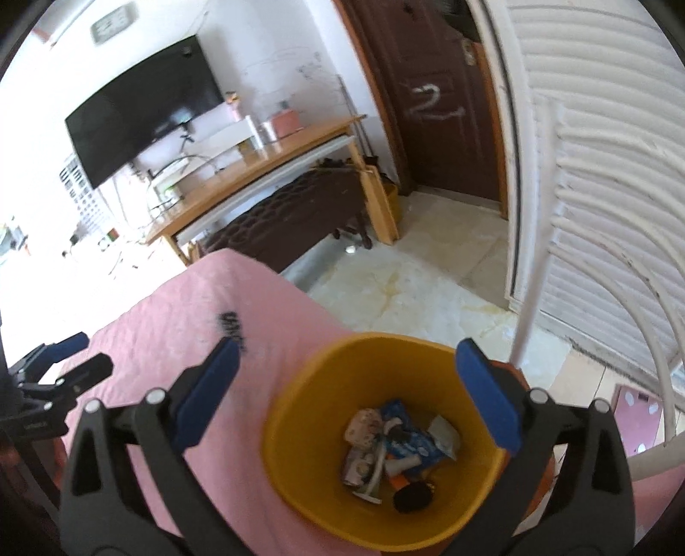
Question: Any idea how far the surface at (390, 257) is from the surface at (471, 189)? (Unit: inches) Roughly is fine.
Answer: approximately 28 inches

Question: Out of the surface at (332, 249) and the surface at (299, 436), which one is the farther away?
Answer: the surface at (332, 249)

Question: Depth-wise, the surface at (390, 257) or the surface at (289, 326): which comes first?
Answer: the surface at (289, 326)

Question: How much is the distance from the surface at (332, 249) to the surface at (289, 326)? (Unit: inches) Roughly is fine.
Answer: approximately 53 inches

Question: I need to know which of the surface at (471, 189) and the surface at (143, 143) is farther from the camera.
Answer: the surface at (471, 189)

